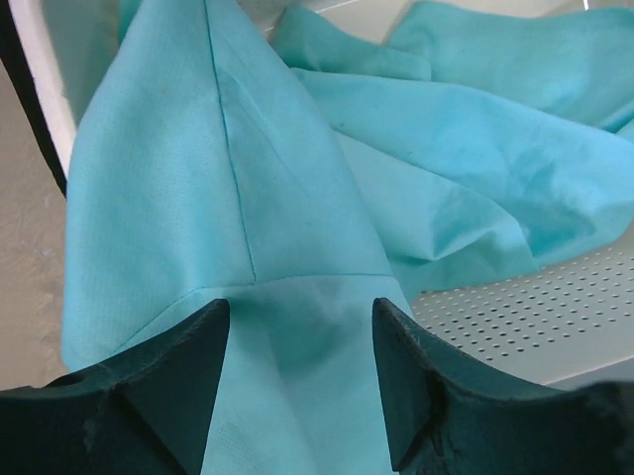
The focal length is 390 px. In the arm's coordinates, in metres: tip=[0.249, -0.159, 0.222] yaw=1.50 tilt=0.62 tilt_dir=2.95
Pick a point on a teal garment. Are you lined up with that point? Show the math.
Teal garment: at (216, 187)
Spot straight below the gripper: (299, 294)
Error right in the picture ≈ -0.031 m
Error up in the picture ≈ 0.045 m
Picture right, in the arm's axes = (cos(yaw), sin(yaw)) = (cos(1.50), sin(1.50)) = (0.071, 0.997)
Picture up, in the arm's axes = (-sin(yaw), cos(yaw)) = (-0.997, 0.071)
Move = error right × picture right + error up × picture up = -0.031 × (0.071, 0.997) + 0.045 × (-0.997, 0.071) = (-0.047, -0.028) m
Target = tip + move = (0.249, -0.159) + (-0.047, -0.028) = (0.202, -0.187) m
Length of the move = √((-0.047)² + (-0.028)²) = 0.055 m
Lined up (within 0.02 m)? 0.055 ≥ 0.02, so no
